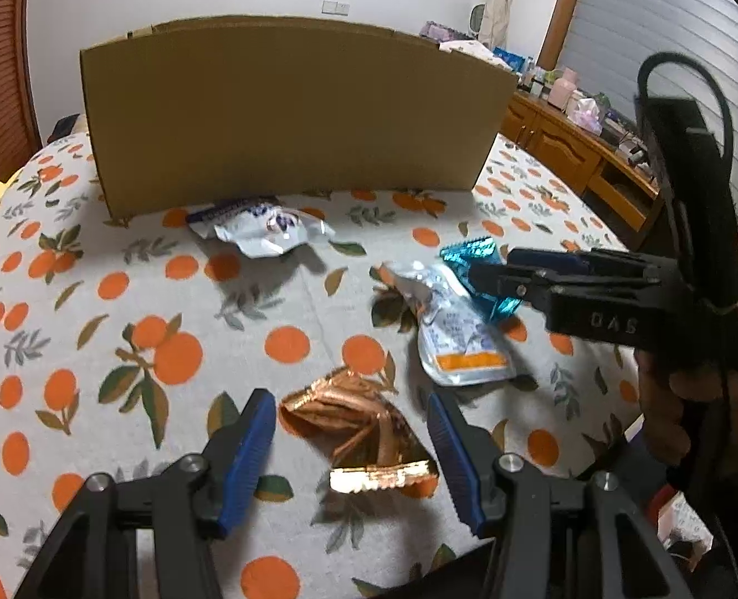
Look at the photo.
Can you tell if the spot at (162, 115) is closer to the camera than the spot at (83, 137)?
yep
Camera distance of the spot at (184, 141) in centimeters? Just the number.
16.9
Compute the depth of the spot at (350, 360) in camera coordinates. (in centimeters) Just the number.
15.7
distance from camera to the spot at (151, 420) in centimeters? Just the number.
11.3
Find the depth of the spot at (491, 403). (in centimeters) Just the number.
15.7
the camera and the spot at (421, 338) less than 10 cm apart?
nope
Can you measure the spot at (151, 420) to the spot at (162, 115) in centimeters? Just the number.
16.4
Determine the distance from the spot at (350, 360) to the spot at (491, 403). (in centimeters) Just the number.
7.4
